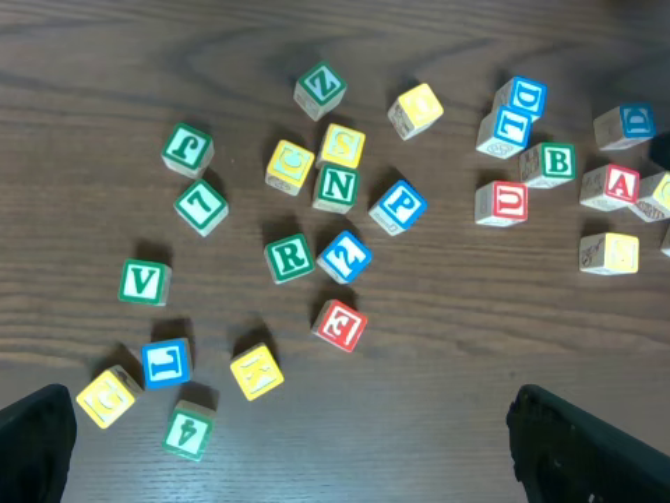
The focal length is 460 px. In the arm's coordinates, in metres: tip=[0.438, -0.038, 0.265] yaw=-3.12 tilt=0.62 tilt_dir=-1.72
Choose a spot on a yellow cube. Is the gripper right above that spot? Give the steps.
Yellow cube: pixel (254, 369)
Going straight down, the gripper lands at: (247, 349)
Gap right in the picture ≈ 0.006 m
Gap up in the picture ≈ -0.014 m
Picture right, in the arm's axes = (cos(yaw), sin(yaw)) = (cos(-3.12), sin(-3.12)) = (-1.000, -0.022)
Picture up, in the arm's axes = (-sin(yaw), cos(yaw)) = (0.022, -1.000)
Move = gap right × picture right + gap up × picture up = 0.006 × (-1.000, -0.022) + (-0.014) × (0.022, -1.000) = (-0.006, 0.014) m
Target = tip + move = (0.438, -0.038) + (-0.006, 0.014) = (0.432, -0.024) m
Length of the move = √((-0.006)² + 0.014²) = 0.015 m
Lined up (within 0.02 m)? 0.015 < 0.02, so yes
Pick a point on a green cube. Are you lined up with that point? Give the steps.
Green cube: pixel (289, 257)
Going straight down, the gripper lands at: (247, 349)
Gap right in the picture ≈ 0.030 m
Gap up in the picture ≈ 0.068 m
Picture right, in the arm's axes = (cos(yaw), sin(yaw)) = (cos(-3.12), sin(-3.12)) = (-1.000, -0.022)
Picture up, in the arm's axes = (-sin(yaw), cos(yaw)) = (0.022, -1.000)
Move = gap right × picture right + gap up × picture up = 0.030 × (-1.000, -0.022) + 0.068 × (0.022, -1.000) = (-0.029, -0.069) m
Target = tip + move = (0.438, -0.038) + (-0.029, -0.069) = (0.409, -0.107) m
Length of the move = √((-0.029)² + (-0.069)²) = 0.075 m
Lined up (within 0.02 m)? 0.075 ≥ 0.02, so no
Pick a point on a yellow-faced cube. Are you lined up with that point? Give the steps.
Yellow-faced cube: pixel (345, 140)
Going straight down, the gripper lands at: (247, 349)
Gap right in the picture ≈ 0.074 m
Gap up in the picture ≈ 0.162 m
Picture right, in the arm's axes = (cos(yaw), sin(yaw)) = (cos(-3.12), sin(-3.12)) = (-1.000, -0.022)
Picture up, in the arm's axes = (-sin(yaw), cos(yaw)) = (0.022, -1.000)
Move = gap right × picture right + gap up × picture up = 0.074 × (-1.000, -0.022) + 0.162 × (0.022, -1.000) = (-0.070, -0.164) m
Target = tip + move = (0.438, -0.038) + (-0.070, -0.164) = (0.368, -0.202) m
Length of the move = √((-0.070)² + (-0.164)²) = 0.178 m
Lined up (within 0.02 m)? 0.178 ≥ 0.02, so no
